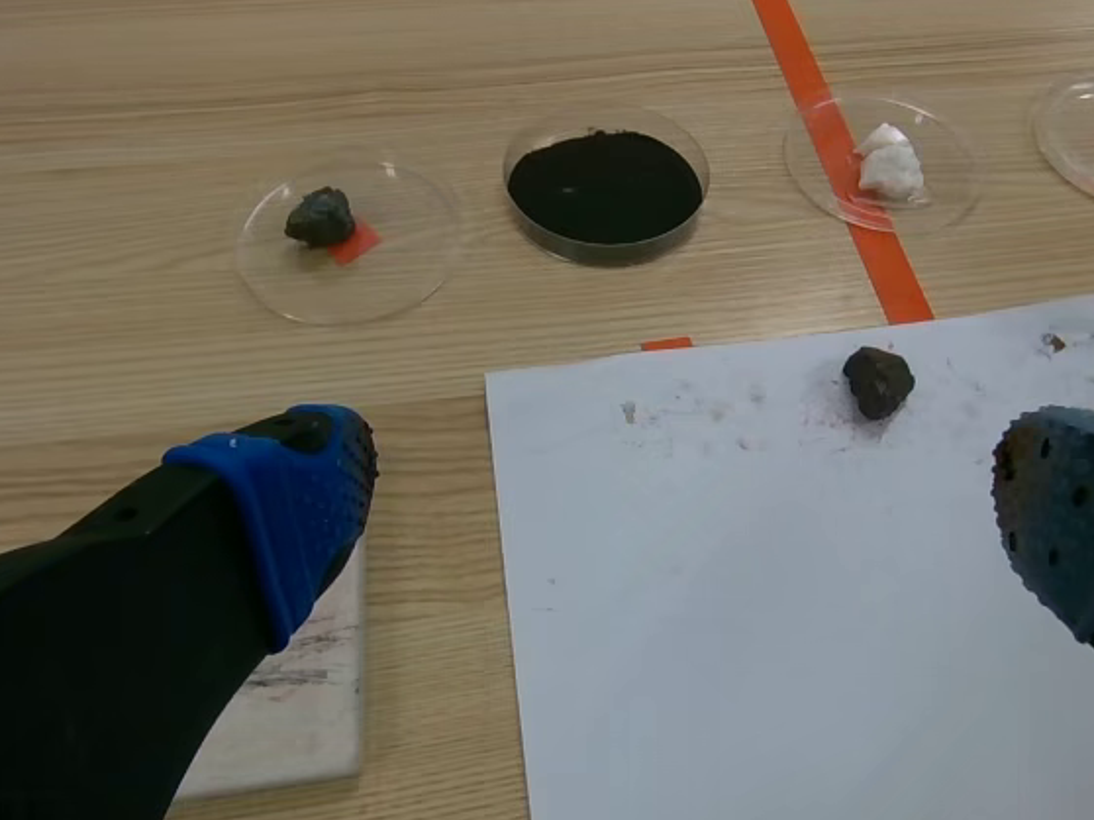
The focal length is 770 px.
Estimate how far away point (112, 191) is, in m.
0.33
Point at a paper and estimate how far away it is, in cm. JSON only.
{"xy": [798, 687], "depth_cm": 23.7}
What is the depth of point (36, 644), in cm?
6.0
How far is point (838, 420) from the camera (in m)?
0.29
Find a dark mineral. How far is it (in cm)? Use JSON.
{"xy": [881, 379], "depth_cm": 27.6}
